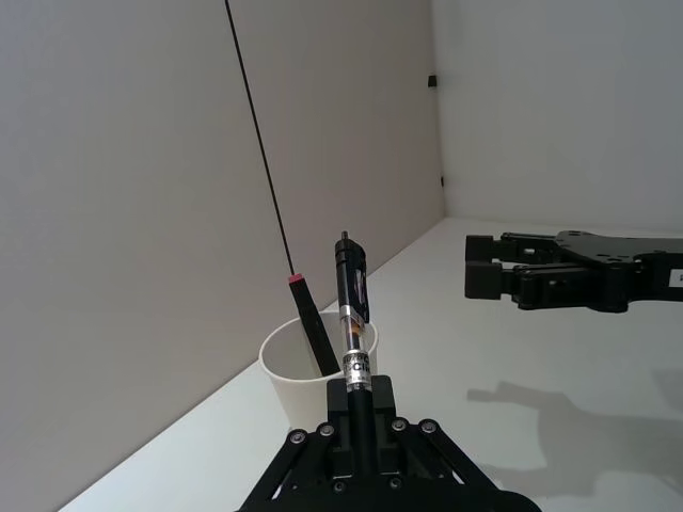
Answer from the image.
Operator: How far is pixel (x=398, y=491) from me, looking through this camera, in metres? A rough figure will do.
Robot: 0.11
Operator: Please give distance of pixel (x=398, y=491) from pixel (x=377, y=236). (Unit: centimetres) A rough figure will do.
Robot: 58
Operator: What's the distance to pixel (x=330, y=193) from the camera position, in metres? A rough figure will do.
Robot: 0.58
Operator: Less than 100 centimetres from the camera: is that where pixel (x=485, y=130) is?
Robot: yes
